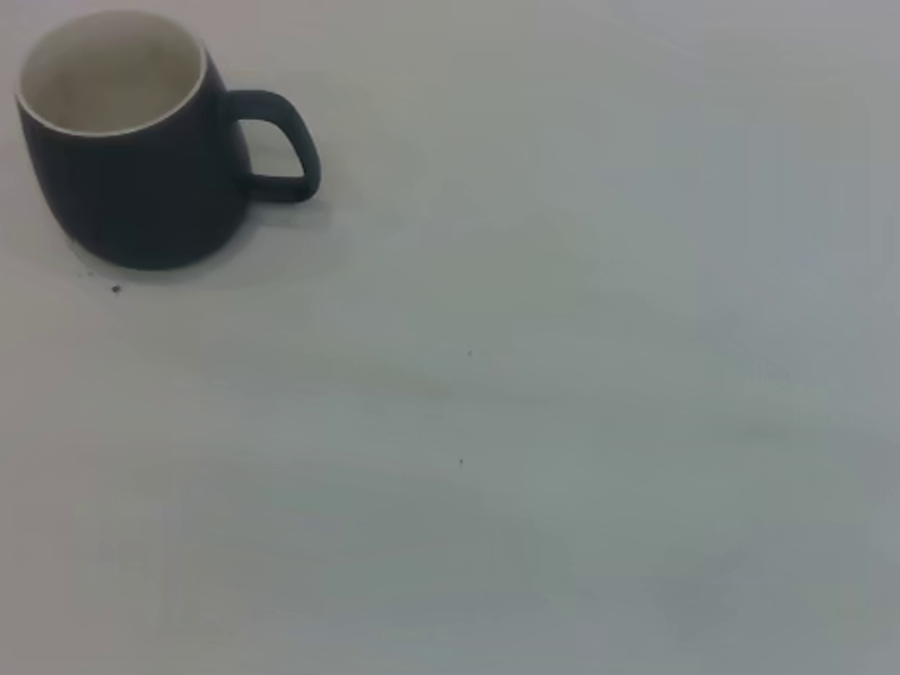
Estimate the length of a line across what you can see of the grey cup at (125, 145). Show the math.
Actual size ~ 9.9 cm
Edges: (43, 193), (226, 88)
Size in the image = sqrt((226 - 43)**2 + (193 - 88)**2) = 211 px
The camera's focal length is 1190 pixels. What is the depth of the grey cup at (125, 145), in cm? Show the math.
Distance from the camera = focal length * actual size / size in the image = 1190 * 9.9 / 211 = 55.8 cm
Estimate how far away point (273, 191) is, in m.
0.59
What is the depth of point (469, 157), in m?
0.62
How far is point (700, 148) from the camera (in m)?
0.62
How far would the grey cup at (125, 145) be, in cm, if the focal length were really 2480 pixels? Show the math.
Distance from the camera = focal length * actual size / size in the image = 2480 * 9.9 / 211 = 116.4 cm
